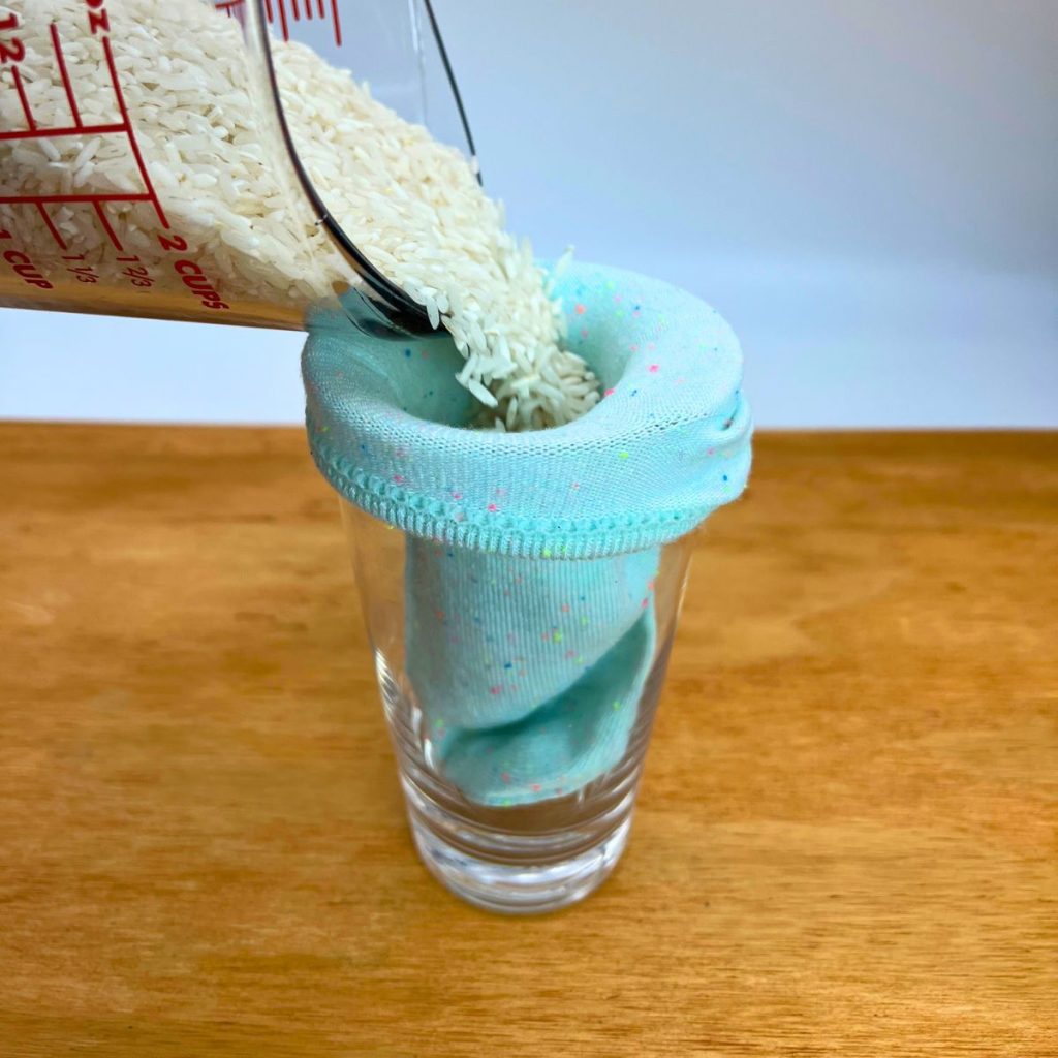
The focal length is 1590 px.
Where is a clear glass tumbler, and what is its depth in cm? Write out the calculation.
Position in the image: (493, 828)
Edge pixels: (439, 545), (566, 904)
Span in pixels = √((566 - 439)² + (904 - 545)²) = 381 px
Physical span ≈ 9.1 cm
Distance from the camera = focal length × physical span / span in pixels = 1590 × 9.1 / 381 = 38.0 cm
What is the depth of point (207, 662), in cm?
45.2
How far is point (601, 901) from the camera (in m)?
0.39
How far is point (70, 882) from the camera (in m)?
0.39
